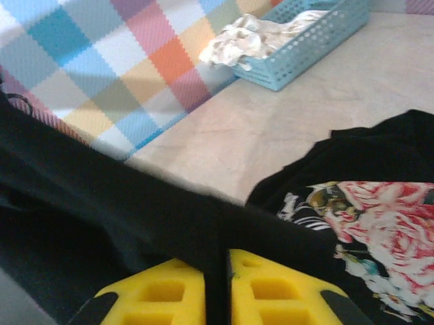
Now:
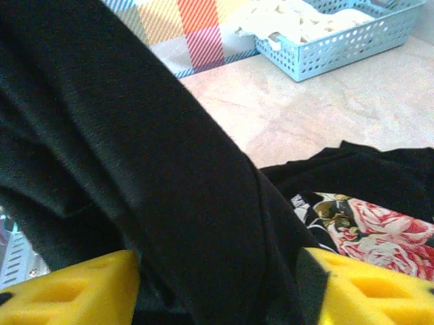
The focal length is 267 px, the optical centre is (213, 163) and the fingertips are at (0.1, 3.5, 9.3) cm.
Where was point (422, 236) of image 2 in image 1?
[418, 196]
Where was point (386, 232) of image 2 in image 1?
[382, 203]
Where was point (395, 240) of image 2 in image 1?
[393, 208]
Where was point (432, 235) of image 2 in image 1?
[427, 192]
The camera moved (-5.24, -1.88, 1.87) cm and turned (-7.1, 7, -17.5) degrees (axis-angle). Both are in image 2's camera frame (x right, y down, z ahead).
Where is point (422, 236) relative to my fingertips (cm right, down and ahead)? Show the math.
Match in image 1: (418, 196)
Lens distortion: small
With the camera's turn undone = (418, 196) rotated by (7.1, -7, 17.5) degrees = (355, 212)
Parallax in x = 355 − 422 = -67 px
Pixels from centre = 355 − 213 = 142 px
Depth = (focal length × move right − pixels from centre × move ahead) ÷ parallax = (267 × (-5.24) − 142 × 1.87) ÷ (-67) = (-1399.08 − 265.54) ÷ (-67) = -1664.62 ÷ (-67) = 24.8 cm
Right of the camera ≈ 19.6 cm
Down from the camera ≈ 6.9 cm
From the fingertips = (right, down, depth) − fingertips = (19.6, 6.9, 24.8) − (0.1, 3.5, 9.3) = (19.5, 3.4, 15.5) cm
Would closing now pinch that exact spot? no
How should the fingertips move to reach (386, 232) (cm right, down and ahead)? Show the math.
Match in image 1: (382, 203)
Lens distortion: small
With the camera's turn undone = (382, 203) rotated by (7.1, -7, 17.5) degrees = (324, 209)
Parallax in x = 324 − 386 = -62 px
Pixels from centre = 324 − 213 = 111 px
Depth = (focal length × move right − pixels from centre × move ahead) ÷ parallax = (267 × (-5.24) − 111 × 1.87) ÷ (-62) = (-1399.08 − 207.57) ÷ (-62) = -1606.65 ÷ (-62) = 25.9 cm
Right of the camera ≈ 16.9 cm
Down from the camera ≈ 6.8 cm
From the fingertips = (right, down, depth) − fingertips = (16.9, 6.8, 25.9) − (0.1, 3.5, 9.3) = (16.8, 3.3, 16.6) cm
Would closing now pinch that exact spot? no
